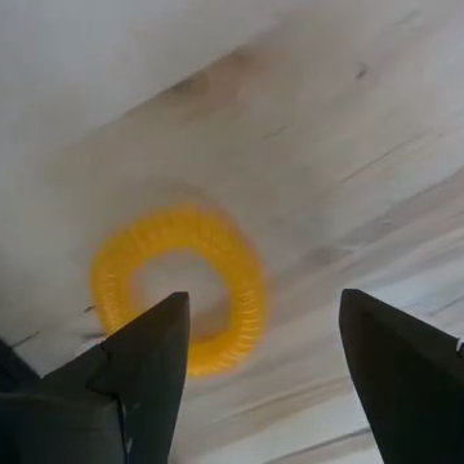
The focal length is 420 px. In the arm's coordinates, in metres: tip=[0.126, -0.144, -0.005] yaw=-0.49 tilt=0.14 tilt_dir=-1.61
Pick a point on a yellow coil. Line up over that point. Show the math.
Yellow coil: pixel (184, 227)
Spot straight below the gripper: (266, 288)
Error right in the image ≈ -0.022 m
Error up in the image ≈ 0.019 m
Image right, in the arm's axes = (cos(yaw), sin(yaw)) = (cos(-0.49), sin(-0.49)) = (0.882, -0.471)
Image up, in the arm's axes = (-sin(yaw), cos(yaw)) = (0.471, 0.882)
Move = error right × image right + error up × image up = -0.022 × (0.882, -0.471) + 0.019 × (0.471, 0.882) = (-0.010, 0.027) m
New position = tip + move = (0.126, -0.144) + (-0.010, 0.027) = (0.116, -0.117) m
Length of the move = √((-0.010)² + 0.027²) = 0.029 m
Lined up to begin with (within 0.02 m)? 0.029 ≥ 0.02, so no
